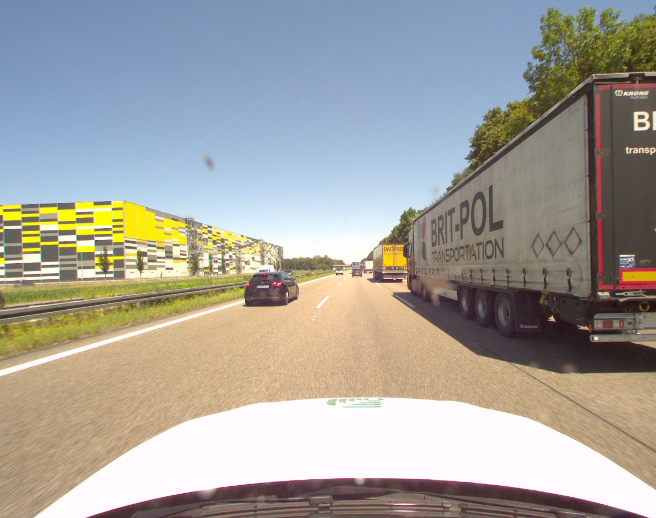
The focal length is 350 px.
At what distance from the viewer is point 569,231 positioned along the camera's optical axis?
4.86 m

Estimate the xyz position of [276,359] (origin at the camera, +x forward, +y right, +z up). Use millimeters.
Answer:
(5974, -857, -1687)

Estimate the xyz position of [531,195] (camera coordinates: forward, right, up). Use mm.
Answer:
(5959, 3601, 1100)

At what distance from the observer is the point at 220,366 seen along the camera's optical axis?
5.68 m

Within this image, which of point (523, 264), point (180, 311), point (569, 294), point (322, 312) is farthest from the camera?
point (180, 311)

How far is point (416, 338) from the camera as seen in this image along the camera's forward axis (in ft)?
24.2

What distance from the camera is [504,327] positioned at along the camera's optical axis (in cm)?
721

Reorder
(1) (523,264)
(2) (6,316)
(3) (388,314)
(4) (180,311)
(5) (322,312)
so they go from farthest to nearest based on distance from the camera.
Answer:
(4) (180,311) → (5) (322,312) → (3) (388,314) → (2) (6,316) → (1) (523,264)

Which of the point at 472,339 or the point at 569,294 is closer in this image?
the point at 569,294

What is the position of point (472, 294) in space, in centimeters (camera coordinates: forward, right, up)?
(936, 399, -96)

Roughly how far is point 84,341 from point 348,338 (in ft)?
19.0

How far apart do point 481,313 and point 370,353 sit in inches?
162

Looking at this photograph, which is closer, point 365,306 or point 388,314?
point 388,314

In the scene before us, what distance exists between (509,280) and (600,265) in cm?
268

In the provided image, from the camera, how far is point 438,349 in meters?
6.31

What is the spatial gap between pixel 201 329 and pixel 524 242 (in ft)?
25.8

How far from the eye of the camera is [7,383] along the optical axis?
518 cm

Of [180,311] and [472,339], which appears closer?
[472,339]

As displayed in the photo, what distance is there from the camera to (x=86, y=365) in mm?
5936

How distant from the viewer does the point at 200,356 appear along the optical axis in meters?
6.40

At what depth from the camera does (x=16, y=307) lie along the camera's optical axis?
9467 millimetres

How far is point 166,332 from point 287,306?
5.98 m

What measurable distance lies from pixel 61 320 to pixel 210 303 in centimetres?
619
